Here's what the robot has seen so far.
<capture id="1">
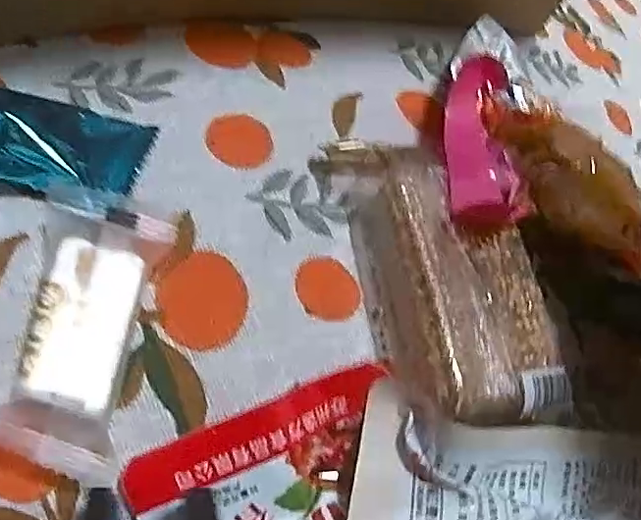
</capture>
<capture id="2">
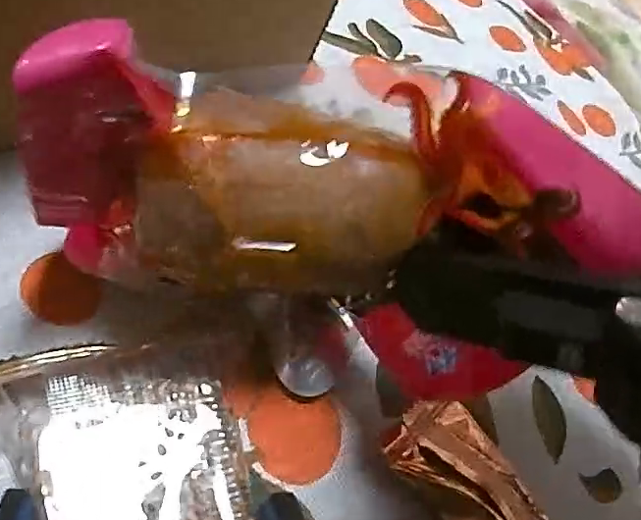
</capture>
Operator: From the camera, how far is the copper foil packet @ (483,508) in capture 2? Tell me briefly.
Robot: Depth: 13.8 centimeters.
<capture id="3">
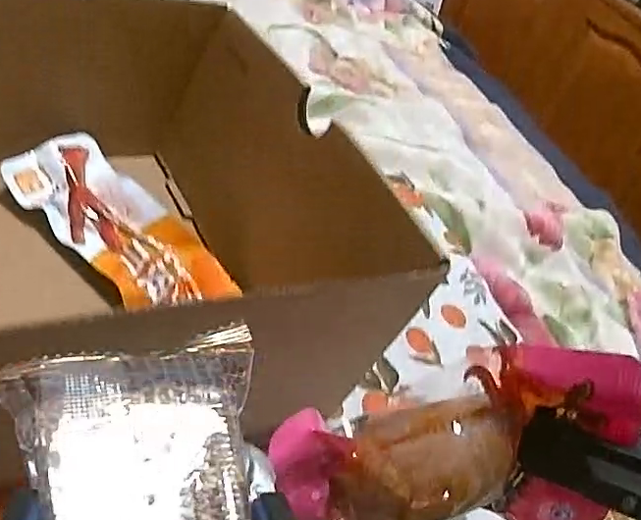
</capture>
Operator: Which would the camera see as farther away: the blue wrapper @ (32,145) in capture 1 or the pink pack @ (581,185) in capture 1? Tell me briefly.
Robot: It would be the pink pack.
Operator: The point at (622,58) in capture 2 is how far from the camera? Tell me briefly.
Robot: Roughly 38.2 centimeters.
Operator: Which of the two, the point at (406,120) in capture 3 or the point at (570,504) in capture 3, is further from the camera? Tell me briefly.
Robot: The point at (406,120) in capture 3 is the farther one.
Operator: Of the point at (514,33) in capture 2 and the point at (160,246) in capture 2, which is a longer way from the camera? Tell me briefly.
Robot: The point at (514,33) in capture 2, by depth.
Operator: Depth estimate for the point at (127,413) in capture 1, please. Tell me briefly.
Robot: Looks like 13.4 centimeters.
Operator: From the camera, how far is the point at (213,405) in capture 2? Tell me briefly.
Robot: The camera is 12.1 centimeters from the point at (213,405) in capture 2.
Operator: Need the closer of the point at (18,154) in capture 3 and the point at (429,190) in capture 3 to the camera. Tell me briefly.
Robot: Looks like the point at (18,154) in capture 3.
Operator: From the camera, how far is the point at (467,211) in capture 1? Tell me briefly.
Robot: That's 16.7 centimeters.
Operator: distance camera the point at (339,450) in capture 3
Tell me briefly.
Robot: The depth is 15.6 centimeters.
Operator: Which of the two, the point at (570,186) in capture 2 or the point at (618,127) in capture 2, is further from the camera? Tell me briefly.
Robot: The point at (618,127) in capture 2 is deeper.
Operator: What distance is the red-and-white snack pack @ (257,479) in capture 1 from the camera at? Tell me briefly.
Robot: Depth: 13.0 centimeters.
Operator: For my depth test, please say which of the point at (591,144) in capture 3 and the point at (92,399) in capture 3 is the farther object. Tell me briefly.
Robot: The point at (591,144) in capture 3 sits farther back.
